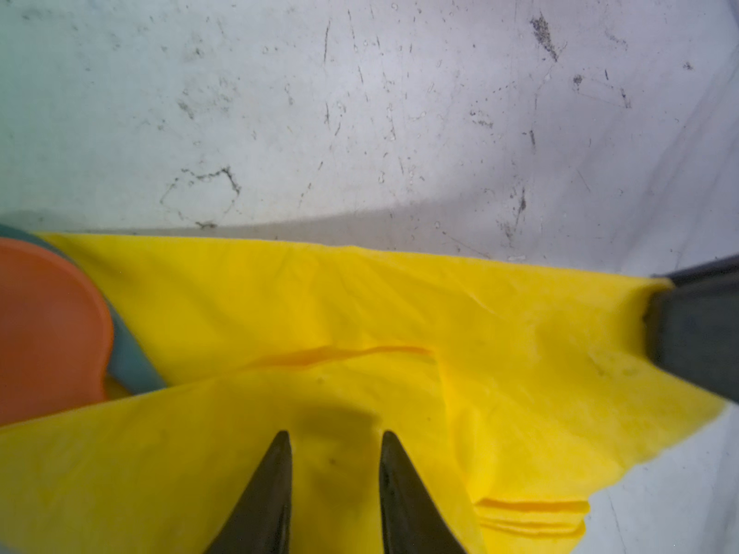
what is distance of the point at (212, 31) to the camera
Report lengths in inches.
4.4 inches

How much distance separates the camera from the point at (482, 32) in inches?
6.8 inches

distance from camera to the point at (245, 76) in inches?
4.5 inches

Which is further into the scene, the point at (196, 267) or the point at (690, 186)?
the point at (690, 186)

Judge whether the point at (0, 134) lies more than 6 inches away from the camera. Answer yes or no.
no

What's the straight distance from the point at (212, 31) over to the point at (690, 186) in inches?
11.8 inches

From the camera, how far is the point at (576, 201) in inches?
7.1 inches

